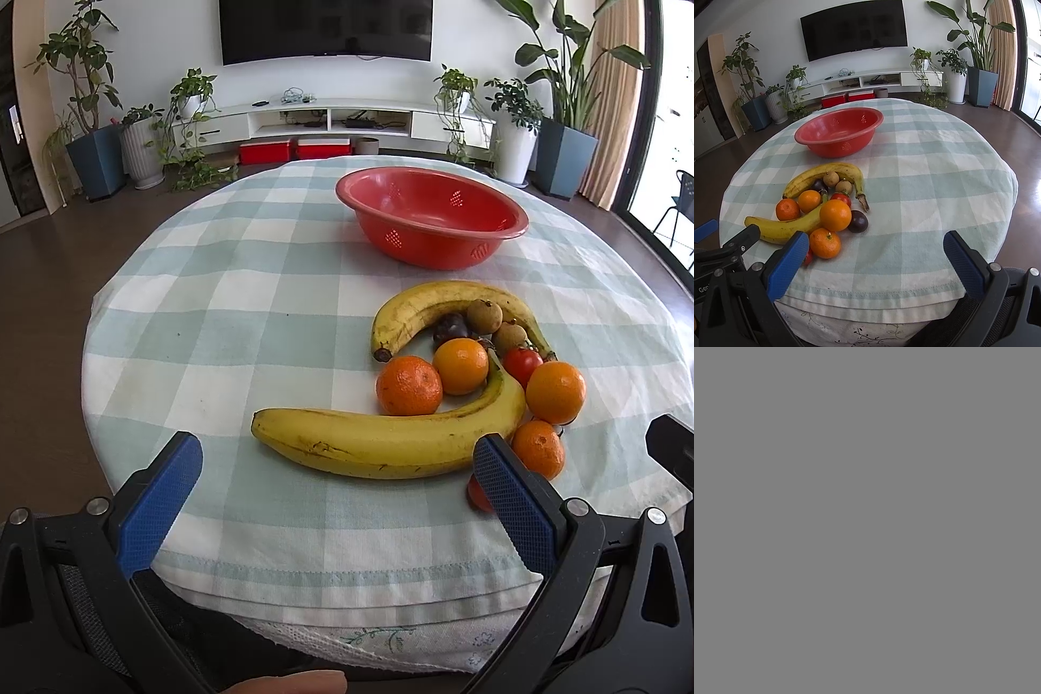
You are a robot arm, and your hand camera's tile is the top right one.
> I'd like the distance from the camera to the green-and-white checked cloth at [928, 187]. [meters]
0.240 meters.
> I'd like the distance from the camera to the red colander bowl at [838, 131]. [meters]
0.414 meters.
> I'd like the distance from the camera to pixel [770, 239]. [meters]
0.182 meters.
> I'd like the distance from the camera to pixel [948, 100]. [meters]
1.803 meters.
